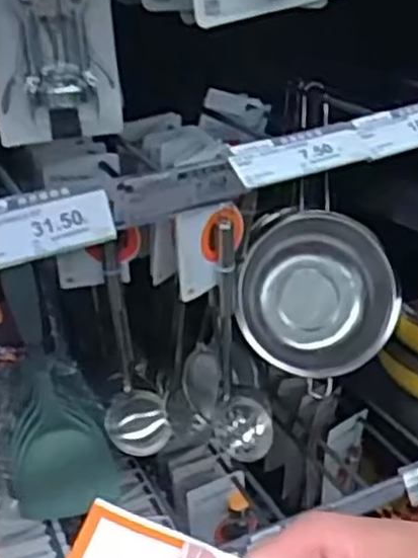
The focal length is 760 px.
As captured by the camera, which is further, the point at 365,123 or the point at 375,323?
the point at 375,323

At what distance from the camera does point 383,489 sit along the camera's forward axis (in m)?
0.785

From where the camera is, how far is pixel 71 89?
56.4 centimetres

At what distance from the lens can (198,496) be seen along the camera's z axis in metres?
0.900

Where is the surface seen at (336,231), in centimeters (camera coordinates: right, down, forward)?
(15.4, -5.7, 90.8)

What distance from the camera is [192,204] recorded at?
55.5 cm

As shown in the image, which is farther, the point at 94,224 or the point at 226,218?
the point at 226,218

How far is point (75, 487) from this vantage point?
0.789 metres

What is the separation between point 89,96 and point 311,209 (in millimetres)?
375

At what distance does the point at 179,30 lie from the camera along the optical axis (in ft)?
2.060

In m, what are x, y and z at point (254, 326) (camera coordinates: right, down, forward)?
(0.056, 0.059, 0.917)

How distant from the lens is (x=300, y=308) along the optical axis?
0.951 meters

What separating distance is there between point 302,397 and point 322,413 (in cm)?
4.1

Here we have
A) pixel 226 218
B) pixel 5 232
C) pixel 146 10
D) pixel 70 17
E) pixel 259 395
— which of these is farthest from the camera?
pixel 259 395

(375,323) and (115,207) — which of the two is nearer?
(115,207)

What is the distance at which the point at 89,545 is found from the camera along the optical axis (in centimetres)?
26.3

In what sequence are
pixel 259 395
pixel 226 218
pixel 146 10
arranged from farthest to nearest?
pixel 259 395 > pixel 226 218 > pixel 146 10

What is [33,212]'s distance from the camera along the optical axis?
49.9 cm

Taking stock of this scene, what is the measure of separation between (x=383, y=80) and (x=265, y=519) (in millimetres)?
506

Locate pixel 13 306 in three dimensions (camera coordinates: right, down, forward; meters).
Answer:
(-0.170, 0.025, 0.678)

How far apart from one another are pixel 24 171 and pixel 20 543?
417 mm

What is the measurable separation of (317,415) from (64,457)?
39.8 centimetres
